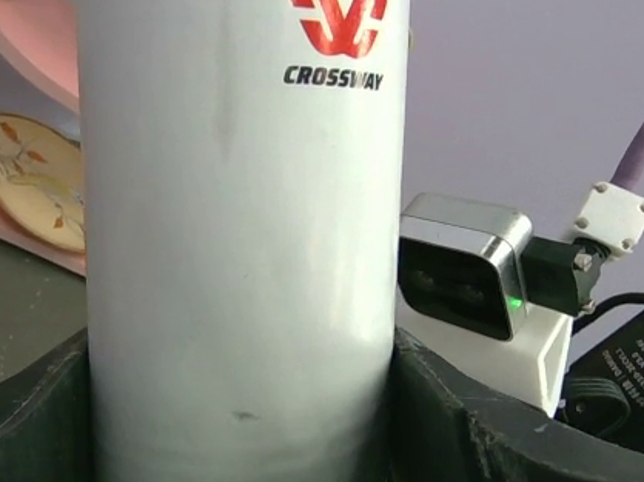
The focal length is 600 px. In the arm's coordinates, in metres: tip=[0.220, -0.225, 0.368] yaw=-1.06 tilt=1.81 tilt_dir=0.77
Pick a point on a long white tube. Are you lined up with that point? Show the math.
Long white tube: at (242, 17)
Going straight down, the gripper lands: below the picture
Gap right in the picture ≈ -0.055 m
Gap up in the picture ≈ -0.021 m (as if seen from straight overhead; perspective puts the point's pixel above the landing spot)
Picture right, in the arm's axes = (cos(yaw), sin(yaw)) = (cos(-1.06), sin(-1.06)) = (0.489, -0.872)
Picture up, in the arm's axes = (-sin(yaw), cos(yaw)) = (0.872, 0.489)
Move = gap right × picture right + gap up × picture up = -0.055 × (0.489, -0.872) + (-0.021) × (0.872, 0.489) = (-0.045, 0.038) m
New position = tip + move = (0.220, -0.225) + (-0.045, 0.038) = (0.175, -0.187) m
Length of the move = √((-0.045)² + 0.038²) = 0.059 m
Lined up (within 0.02 m)? 0.059 ≥ 0.02, so no
